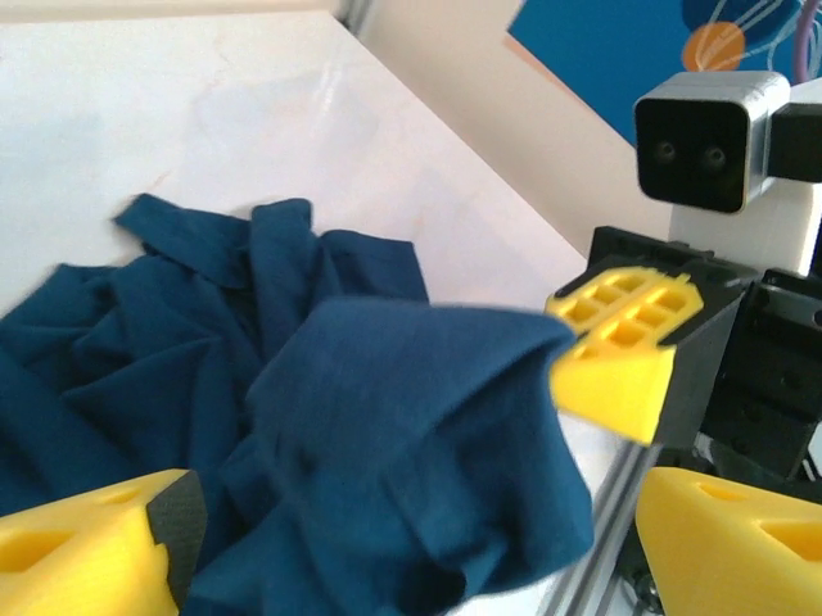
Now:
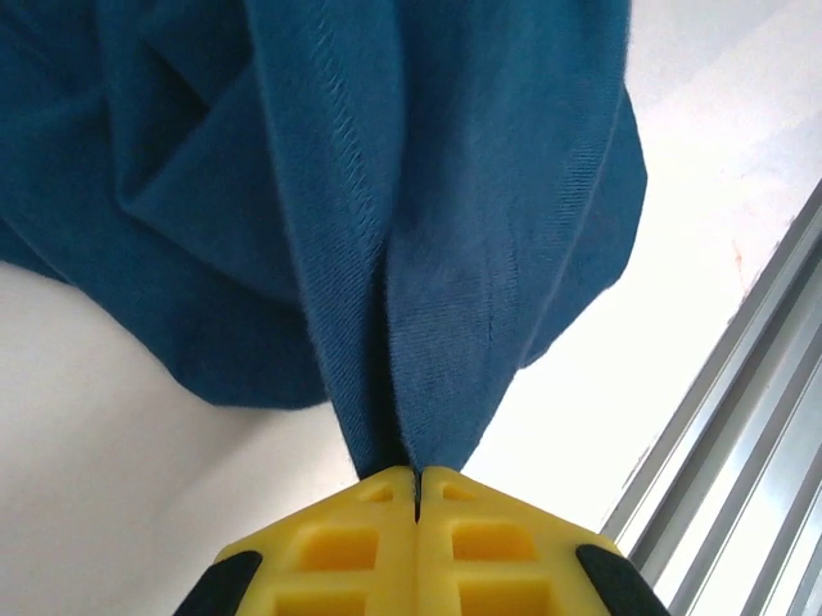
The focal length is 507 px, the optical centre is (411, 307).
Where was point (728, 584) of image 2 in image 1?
out of view
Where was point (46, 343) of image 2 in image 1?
out of view
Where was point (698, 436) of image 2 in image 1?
out of view
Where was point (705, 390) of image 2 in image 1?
out of view
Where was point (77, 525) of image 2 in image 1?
out of view
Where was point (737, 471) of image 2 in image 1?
out of view
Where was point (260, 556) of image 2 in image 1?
on the gripper
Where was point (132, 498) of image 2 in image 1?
out of view
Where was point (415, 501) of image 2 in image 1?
on the gripper
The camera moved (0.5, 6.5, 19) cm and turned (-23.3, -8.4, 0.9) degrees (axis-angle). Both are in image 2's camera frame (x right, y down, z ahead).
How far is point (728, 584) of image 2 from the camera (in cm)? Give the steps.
Same point in image 1: out of view, so can't triangulate
Estimated depth ≈ 19.8 cm
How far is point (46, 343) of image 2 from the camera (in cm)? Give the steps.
Same point in image 1: out of view, so can't triangulate
Estimated depth ≈ 14.5 cm
